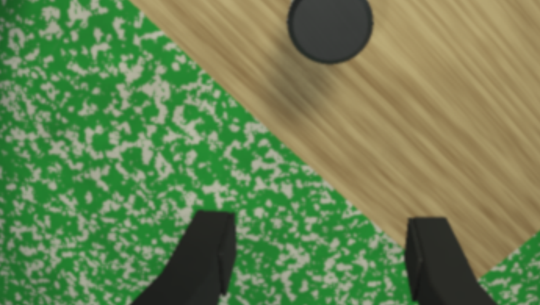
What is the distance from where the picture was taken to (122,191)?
0.545 meters

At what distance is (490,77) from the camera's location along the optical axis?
46.6 cm

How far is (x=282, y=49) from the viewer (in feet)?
1.543

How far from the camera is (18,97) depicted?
0.512 meters

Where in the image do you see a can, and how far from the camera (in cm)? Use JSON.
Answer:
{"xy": [329, 14], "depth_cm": 32.2}

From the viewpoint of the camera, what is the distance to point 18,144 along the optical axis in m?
0.534

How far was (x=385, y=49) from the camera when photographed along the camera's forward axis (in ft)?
1.518

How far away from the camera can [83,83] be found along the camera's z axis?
0.500m
